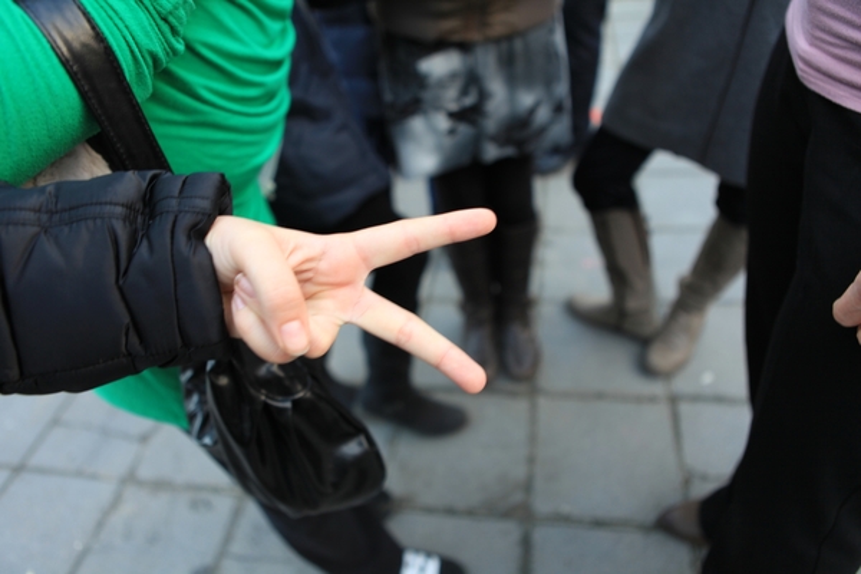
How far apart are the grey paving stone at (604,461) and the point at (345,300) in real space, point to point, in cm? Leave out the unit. 92.2
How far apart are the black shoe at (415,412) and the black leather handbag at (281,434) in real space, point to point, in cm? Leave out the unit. 65.0
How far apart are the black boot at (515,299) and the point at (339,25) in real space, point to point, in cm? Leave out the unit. 71.3
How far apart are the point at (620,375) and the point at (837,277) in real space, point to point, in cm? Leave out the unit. 91.3
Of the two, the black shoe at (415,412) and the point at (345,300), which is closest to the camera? point at (345,300)
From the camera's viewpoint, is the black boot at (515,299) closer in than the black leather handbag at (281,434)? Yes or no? no
